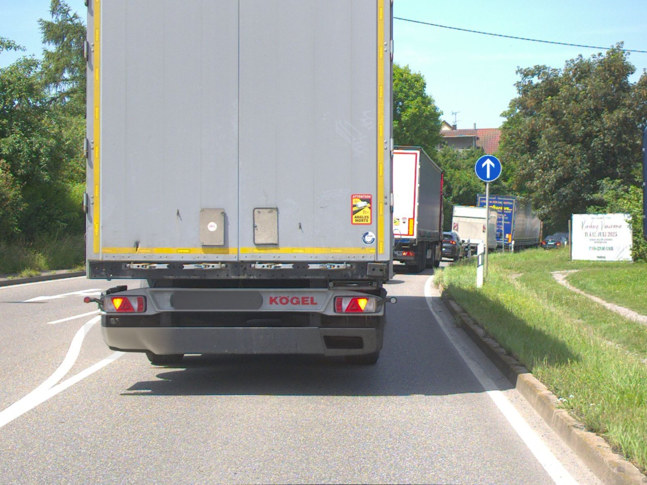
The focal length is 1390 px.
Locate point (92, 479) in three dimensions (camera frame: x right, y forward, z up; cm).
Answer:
(-134, 810, -137)

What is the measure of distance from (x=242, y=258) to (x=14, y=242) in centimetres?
2584

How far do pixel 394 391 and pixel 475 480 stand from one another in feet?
12.3

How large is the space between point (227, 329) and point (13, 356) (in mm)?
3715

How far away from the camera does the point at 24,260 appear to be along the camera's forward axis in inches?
1367

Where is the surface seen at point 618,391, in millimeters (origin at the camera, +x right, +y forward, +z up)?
(2202, 10330, -1108)

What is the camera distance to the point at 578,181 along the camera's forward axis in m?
56.8

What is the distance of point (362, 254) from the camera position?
11.3 m

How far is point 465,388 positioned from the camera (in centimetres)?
1233

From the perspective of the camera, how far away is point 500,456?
29.2 feet

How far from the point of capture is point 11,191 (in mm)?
34458

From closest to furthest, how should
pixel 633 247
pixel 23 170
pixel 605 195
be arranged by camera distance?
pixel 23 170 → pixel 633 247 → pixel 605 195

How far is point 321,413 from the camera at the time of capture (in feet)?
36.2

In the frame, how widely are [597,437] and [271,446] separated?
211 cm

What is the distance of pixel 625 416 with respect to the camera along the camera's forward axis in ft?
31.2

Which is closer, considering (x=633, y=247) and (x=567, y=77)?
(x=633, y=247)

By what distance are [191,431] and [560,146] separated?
48363mm

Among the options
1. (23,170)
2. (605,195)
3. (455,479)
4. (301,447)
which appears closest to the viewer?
(455,479)

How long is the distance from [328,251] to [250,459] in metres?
2.93

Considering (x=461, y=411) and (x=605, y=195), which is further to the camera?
(x=605, y=195)

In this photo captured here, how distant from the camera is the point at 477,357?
50.2 ft

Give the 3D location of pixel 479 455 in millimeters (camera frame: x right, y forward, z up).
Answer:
(991, 8778, -1344)

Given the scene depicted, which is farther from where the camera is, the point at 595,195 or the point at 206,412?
the point at 595,195
